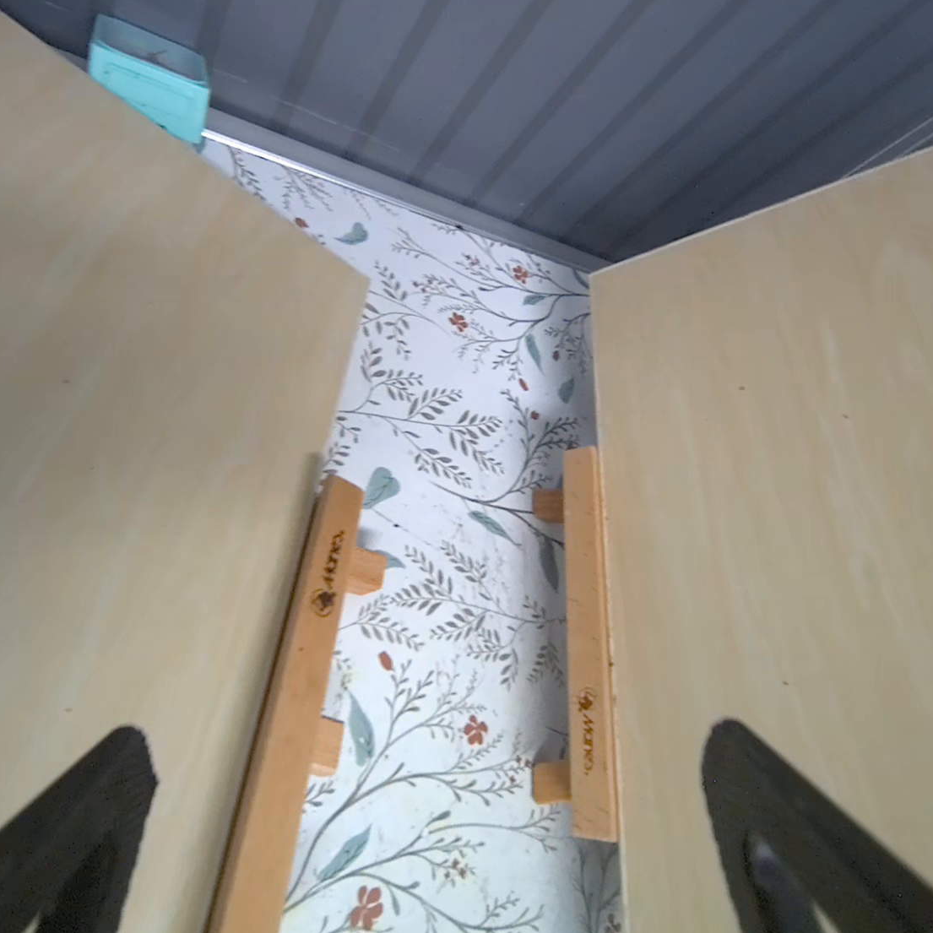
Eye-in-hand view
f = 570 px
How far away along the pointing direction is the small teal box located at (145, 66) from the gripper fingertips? 28.8 centimeters along the approach axis.
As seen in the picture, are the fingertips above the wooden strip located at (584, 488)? Nope.
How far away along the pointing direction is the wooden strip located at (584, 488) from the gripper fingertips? 22.9 centimeters along the approach axis.
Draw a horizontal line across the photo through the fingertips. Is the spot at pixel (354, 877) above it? Nope.
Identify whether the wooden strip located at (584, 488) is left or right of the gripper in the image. Right!
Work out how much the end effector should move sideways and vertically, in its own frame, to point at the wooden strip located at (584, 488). It's 9.7 centimeters right and 9.6 centimeters down in the gripper's frame.
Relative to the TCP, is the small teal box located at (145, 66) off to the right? nope
